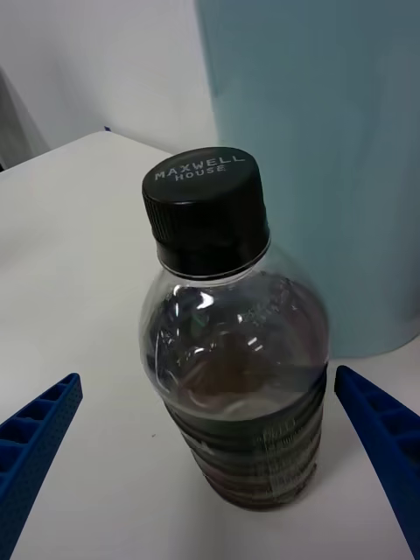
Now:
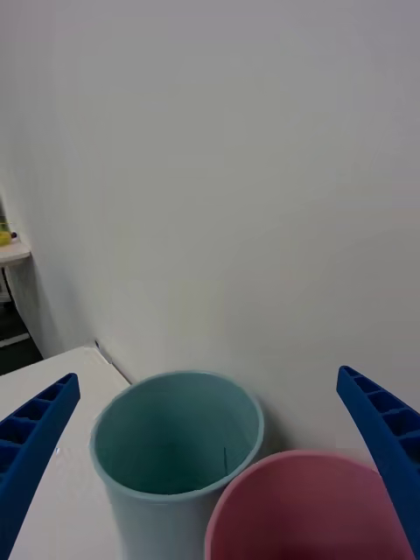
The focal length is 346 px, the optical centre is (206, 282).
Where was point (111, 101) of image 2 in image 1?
out of view
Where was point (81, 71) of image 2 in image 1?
out of view
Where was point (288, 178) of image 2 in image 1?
out of view
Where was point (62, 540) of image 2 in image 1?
[132, 291]
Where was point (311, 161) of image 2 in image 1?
out of view
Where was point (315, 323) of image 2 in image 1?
out of view
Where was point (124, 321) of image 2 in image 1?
[147, 40]
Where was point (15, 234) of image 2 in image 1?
out of view
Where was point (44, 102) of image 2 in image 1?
out of view
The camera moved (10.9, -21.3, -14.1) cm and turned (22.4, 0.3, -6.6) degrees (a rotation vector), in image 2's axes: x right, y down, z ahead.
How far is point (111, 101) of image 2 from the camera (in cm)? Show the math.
In image 1: out of view, so can't triangulate
Depth by eye ≈ 48.3 cm
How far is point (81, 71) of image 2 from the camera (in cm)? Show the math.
In image 1: out of view, so can't triangulate
Depth by eye ≈ 54.1 cm
